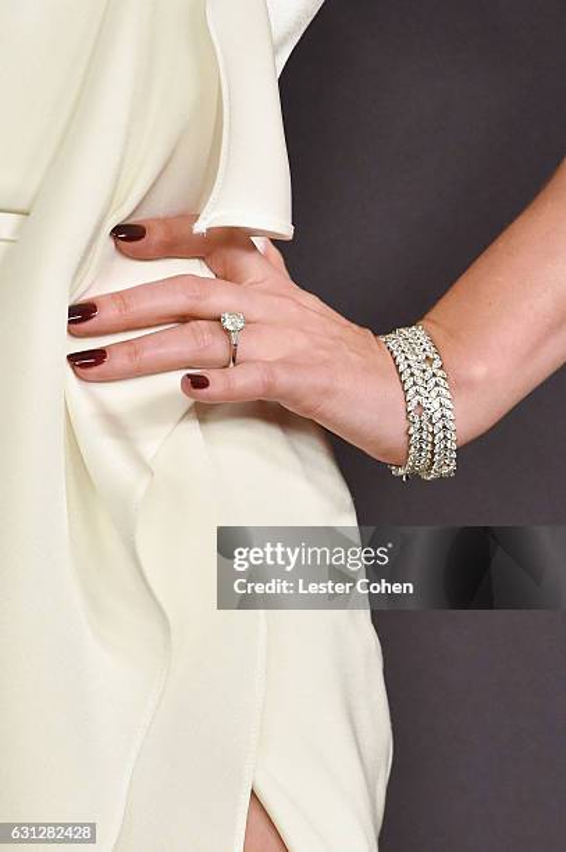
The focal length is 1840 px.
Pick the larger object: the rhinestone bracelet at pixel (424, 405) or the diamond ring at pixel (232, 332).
The rhinestone bracelet

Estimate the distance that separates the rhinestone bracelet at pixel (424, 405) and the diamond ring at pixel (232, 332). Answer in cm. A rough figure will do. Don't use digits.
Eleven centimetres

